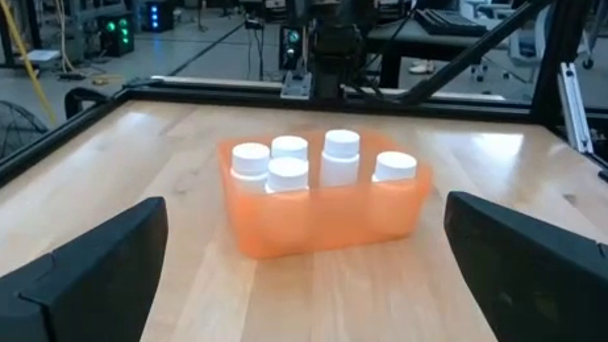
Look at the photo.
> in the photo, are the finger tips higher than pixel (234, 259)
Yes.
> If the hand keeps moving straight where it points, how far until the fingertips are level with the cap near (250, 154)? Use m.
Approx. 0.267 meters.
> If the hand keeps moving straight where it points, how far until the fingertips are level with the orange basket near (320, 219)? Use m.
Approx. 0.220 meters.
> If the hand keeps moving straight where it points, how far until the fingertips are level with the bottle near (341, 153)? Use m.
Approx. 0.306 meters.
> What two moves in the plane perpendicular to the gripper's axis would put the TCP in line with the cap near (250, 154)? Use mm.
Shift 24 millimeters to the left and 98 millimeters down.
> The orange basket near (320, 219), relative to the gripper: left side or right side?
Right.
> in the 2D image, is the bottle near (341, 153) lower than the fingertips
No.
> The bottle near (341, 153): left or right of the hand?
For the bottle near (341, 153), it's right.
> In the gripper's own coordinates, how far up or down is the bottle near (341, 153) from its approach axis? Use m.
You'd move 0.112 meters down.
